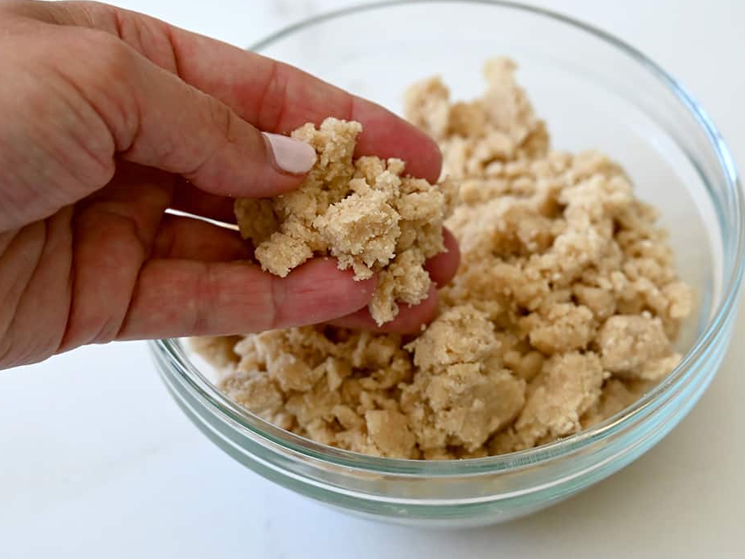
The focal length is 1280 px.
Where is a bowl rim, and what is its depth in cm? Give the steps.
Location: (554, 447)
Endpoints: (272, 447), (724, 141)
Apparent size = sqrt((724 - 272)^2 + (447 - 141)^2) = 546 px
Actual size ≈ 16.8 cm
Distance from the camera = focal length * actual size / apparent size = 1280 * 16.8 / 546 = 39.4 cm
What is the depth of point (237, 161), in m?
0.374
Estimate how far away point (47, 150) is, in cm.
34.0
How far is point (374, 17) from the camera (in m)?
0.532
